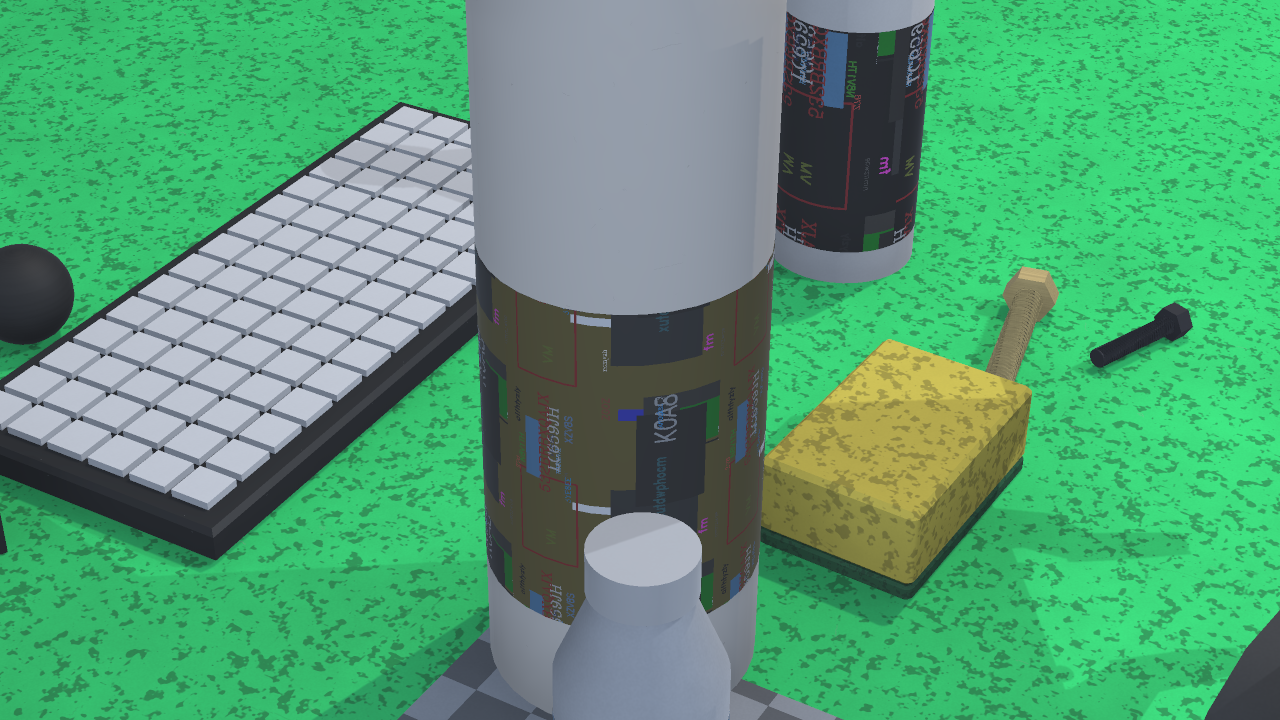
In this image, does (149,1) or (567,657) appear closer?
(567,657)

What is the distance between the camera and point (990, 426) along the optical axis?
0.767 metres

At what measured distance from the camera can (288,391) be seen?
0.820 meters

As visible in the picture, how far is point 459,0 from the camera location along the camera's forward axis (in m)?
1.145

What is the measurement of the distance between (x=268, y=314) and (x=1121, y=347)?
336mm

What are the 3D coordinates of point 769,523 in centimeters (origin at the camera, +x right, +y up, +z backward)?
(4.5, -5.7, -76.3)

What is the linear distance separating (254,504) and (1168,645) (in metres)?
0.317

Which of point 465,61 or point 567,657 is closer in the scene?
point 567,657

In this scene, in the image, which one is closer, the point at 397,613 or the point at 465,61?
the point at 397,613

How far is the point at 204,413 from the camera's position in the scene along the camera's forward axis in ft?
2.653

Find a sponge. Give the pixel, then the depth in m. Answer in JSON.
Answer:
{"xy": [894, 467], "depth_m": 0.746}

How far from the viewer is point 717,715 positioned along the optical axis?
57.0cm

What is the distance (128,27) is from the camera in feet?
3.658

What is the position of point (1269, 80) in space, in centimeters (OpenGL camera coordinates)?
(31.0, 13.7, -107.6)

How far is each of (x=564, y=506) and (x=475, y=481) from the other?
0.157 meters

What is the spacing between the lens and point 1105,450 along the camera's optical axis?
818 millimetres

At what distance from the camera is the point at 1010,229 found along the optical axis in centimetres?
95.3

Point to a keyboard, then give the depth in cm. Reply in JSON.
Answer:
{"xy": [259, 343], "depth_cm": 84.3}

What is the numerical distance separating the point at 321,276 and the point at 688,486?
29.2cm
